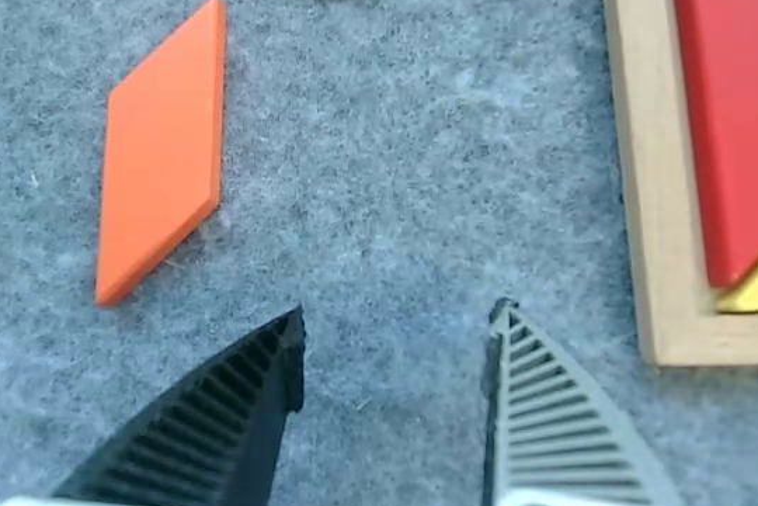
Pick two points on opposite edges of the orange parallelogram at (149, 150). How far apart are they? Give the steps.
Actual size ≈ 2.6 cm
Endpoints: (105, 148), (220, 155)
Size in the image = sqrt((220 - 105)^2 + (155 - 148)^2) = 115 px
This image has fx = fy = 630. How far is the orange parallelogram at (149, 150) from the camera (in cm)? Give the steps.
Depth = focal length * actual size / size in the image = 630 * 2.6 / 115 = 14.2 cm
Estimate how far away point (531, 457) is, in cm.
8.2
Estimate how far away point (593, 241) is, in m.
0.13
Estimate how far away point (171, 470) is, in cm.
8.6
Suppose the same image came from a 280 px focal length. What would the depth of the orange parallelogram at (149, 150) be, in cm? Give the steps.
Depth = focal length * actual size / size in the image = 280 * 2.6 / 115 = 6.3 cm
